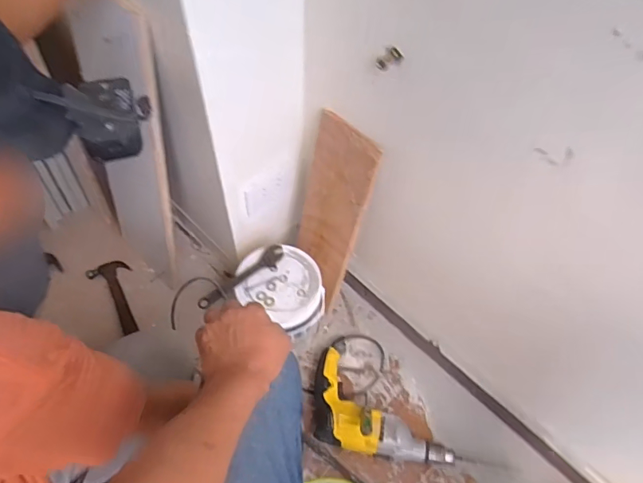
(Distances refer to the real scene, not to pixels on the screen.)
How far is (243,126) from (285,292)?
323 mm

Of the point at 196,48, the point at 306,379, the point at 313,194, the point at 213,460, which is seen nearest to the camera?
the point at 213,460

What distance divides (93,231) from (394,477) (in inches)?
35.31

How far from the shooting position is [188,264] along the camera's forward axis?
117.0 cm

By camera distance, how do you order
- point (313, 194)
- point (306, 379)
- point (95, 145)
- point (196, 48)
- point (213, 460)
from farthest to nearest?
point (306, 379), point (313, 194), point (196, 48), point (95, 145), point (213, 460)

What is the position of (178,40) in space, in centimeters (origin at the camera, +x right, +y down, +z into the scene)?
(-18.9, -26.6, 61.0)

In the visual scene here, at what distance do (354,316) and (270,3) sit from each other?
69.2cm

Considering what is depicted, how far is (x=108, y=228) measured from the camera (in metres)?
1.149

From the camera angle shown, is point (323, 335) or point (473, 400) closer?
point (473, 400)

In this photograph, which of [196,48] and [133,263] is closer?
[196,48]

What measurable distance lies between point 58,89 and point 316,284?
1.945 feet

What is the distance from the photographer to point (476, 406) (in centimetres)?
96.7

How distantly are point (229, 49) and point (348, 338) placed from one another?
0.671 m

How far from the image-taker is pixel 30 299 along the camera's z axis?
85.1cm

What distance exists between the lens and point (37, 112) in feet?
1.213

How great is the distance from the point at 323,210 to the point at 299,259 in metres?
0.113

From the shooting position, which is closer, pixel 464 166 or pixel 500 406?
pixel 464 166

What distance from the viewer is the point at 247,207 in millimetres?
915

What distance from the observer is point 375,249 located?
3.428 feet

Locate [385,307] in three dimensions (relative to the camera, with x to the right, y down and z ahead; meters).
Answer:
(0.148, 0.152, 1.065)

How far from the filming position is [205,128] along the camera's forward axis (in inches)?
28.78

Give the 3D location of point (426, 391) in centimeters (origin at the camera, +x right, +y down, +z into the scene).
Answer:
(23.0, 32.9, 100.5)

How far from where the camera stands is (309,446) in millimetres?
898
